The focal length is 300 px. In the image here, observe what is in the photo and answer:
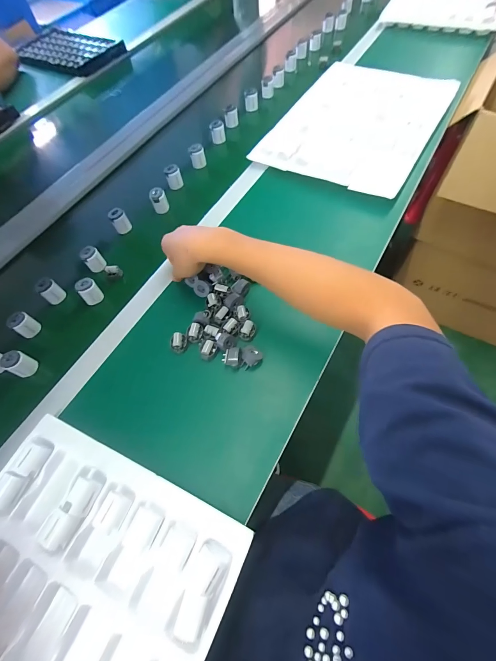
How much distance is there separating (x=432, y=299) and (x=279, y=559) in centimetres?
106.9

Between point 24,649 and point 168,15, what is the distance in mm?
2008

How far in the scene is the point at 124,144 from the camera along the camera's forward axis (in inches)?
31.70

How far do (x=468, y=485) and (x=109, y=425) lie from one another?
47.7 cm

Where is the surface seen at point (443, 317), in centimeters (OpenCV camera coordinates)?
(74.7, -5.1, 116.2)

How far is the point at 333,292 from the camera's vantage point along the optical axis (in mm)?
354

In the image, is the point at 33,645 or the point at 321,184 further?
the point at 321,184

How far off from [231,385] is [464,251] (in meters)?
0.934

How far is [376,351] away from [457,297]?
3.431 feet

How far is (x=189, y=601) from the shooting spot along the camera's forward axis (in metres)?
0.301

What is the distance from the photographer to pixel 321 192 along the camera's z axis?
602 mm

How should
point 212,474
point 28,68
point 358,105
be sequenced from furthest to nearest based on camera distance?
point 28,68 → point 358,105 → point 212,474

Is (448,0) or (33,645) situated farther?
(448,0)

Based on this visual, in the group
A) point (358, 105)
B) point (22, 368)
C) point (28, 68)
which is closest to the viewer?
point (22, 368)

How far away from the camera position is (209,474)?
0.569 m

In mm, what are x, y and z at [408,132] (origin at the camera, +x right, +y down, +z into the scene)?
(348, -431, 660)

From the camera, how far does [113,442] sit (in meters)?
0.494

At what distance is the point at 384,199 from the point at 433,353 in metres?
0.428

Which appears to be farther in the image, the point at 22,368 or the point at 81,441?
the point at 22,368

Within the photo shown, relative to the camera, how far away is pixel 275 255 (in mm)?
385

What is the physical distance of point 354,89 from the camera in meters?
0.731

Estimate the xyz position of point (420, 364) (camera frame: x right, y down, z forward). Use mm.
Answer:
(135, 27, 237)

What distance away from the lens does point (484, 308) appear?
1069 millimetres
